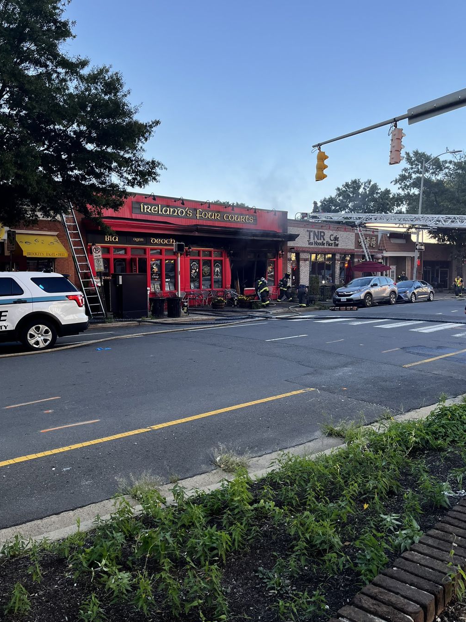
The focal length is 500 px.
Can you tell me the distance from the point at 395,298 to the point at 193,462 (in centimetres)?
2872

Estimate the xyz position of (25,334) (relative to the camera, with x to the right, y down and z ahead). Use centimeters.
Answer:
(-508, 57, 1225)

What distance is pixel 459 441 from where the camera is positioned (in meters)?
5.04

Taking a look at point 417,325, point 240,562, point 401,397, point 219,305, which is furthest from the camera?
point 219,305

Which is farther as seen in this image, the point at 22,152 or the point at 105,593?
the point at 22,152

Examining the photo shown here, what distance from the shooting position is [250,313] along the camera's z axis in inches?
927

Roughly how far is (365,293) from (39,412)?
2402cm

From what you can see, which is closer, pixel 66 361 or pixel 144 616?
pixel 144 616

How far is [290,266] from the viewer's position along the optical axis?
112 ft

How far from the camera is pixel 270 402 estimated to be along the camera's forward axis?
295 inches

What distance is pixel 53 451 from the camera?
5.47 meters

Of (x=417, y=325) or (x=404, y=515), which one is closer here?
(x=404, y=515)

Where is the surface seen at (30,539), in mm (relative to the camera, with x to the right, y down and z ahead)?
(-1360, 1530, 3374)

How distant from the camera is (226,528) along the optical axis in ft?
11.1

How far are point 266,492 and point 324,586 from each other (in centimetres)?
117

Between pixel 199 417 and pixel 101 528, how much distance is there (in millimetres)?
3328

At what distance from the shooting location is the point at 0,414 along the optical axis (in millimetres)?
6861

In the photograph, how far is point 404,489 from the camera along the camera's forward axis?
3.93 metres

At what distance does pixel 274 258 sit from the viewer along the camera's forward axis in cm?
3244

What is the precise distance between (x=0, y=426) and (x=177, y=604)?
4.66 metres

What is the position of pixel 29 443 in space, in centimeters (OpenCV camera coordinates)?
(-231, 150, 570)

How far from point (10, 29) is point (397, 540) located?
1671 centimetres

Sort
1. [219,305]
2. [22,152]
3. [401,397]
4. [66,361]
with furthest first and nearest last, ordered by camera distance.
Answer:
[219,305] → [22,152] → [66,361] → [401,397]
